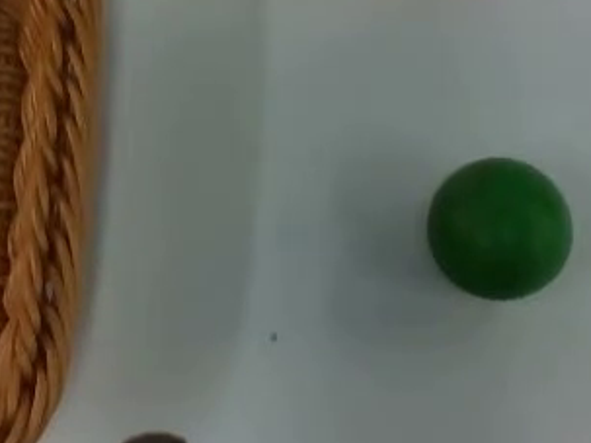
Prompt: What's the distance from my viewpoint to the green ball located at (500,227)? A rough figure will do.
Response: Looks like 36 centimetres.

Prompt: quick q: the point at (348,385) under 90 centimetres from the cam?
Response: Yes

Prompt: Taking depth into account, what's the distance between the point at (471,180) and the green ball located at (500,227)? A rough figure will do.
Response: Close to 2 centimetres.

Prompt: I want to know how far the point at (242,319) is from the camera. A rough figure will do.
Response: Around 39 centimetres.

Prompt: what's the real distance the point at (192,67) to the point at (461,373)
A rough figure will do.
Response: Close to 14 centimetres.

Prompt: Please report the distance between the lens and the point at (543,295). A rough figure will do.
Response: It's 39 centimetres away.

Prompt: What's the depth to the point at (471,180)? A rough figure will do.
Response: The point at (471,180) sits about 36 centimetres away.

